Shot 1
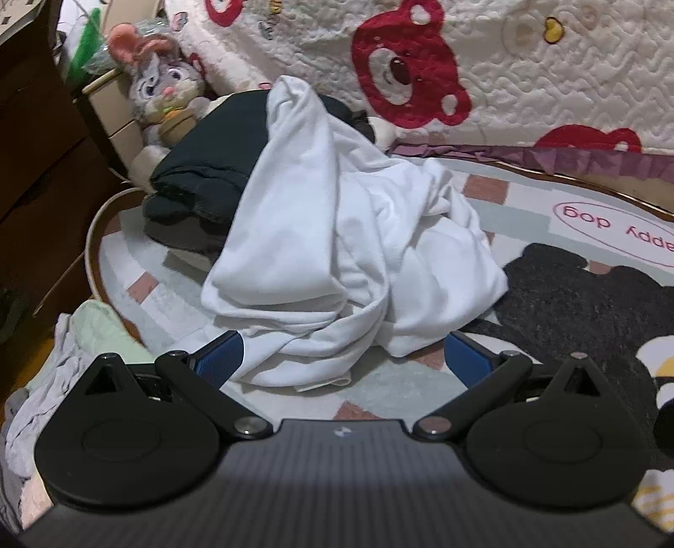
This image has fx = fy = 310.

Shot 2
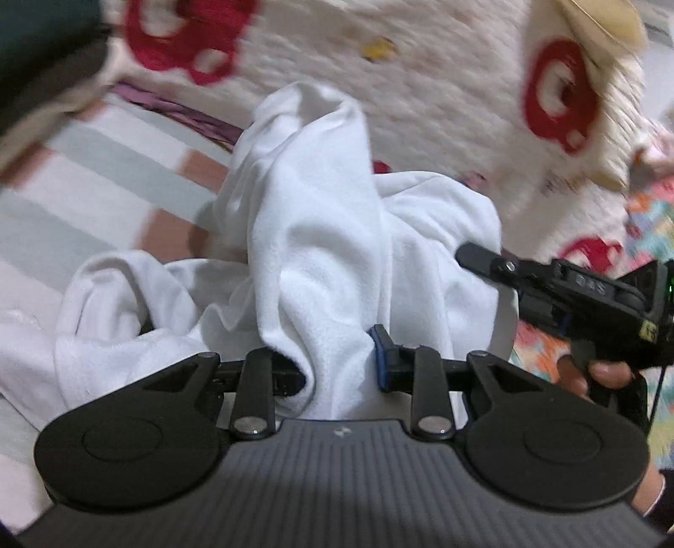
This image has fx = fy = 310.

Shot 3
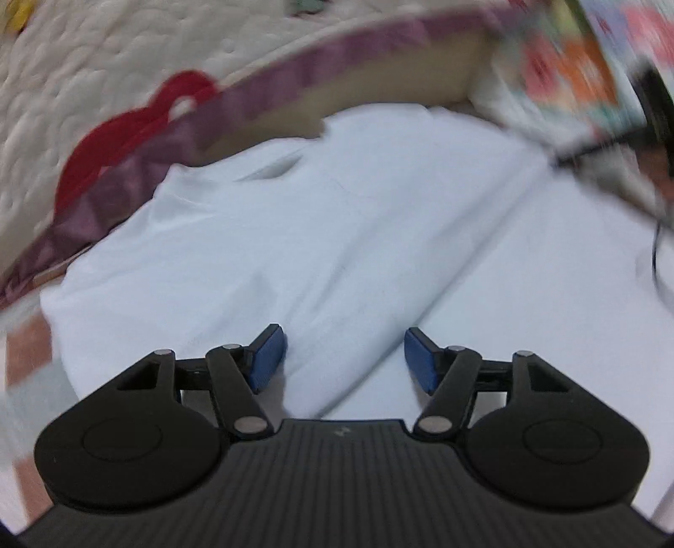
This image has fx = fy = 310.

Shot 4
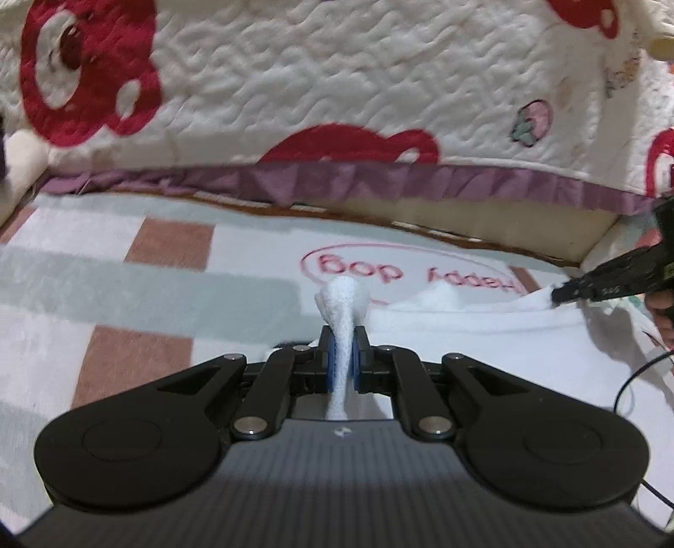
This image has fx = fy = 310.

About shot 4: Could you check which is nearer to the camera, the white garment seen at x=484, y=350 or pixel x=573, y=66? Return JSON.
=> {"value": "white garment seen at x=484, y=350"}
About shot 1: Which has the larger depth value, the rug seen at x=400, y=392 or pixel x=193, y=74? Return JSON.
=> {"value": "pixel x=193, y=74"}
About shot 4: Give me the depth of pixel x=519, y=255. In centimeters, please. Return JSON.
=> {"value_cm": 44.2}
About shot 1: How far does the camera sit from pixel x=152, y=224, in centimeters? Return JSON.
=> {"value_cm": 41.6}
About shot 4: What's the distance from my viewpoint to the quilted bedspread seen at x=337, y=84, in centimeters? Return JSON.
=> {"value_cm": 26.7}
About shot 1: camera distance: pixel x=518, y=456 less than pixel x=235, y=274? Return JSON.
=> {"value": true}
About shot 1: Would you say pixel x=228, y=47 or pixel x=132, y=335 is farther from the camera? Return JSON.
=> {"value": "pixel x=228, y=47"}
